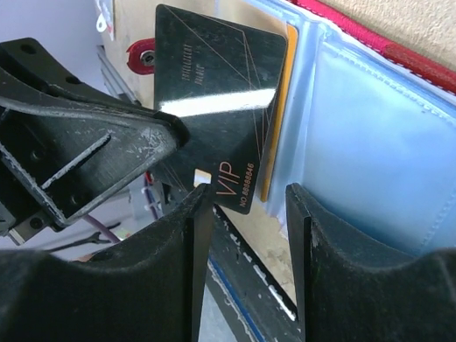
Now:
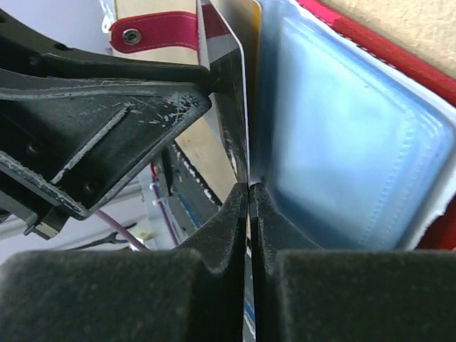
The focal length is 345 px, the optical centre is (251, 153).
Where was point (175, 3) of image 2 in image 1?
hidden
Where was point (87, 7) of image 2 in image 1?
[80, 3]
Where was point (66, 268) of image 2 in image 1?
on the gripper
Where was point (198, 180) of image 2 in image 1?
hidden
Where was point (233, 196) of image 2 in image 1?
on the gripper
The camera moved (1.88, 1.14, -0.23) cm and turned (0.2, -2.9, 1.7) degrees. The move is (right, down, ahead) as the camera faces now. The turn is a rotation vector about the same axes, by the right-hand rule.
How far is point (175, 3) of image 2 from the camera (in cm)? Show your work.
In image 1: hidden, so can't triangulate
Estimated depth ≈ 21.9 cm
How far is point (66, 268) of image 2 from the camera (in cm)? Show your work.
In image 1: it moves with the camera, so can't triangulate
Estimated depth ≈ 3.3 cm
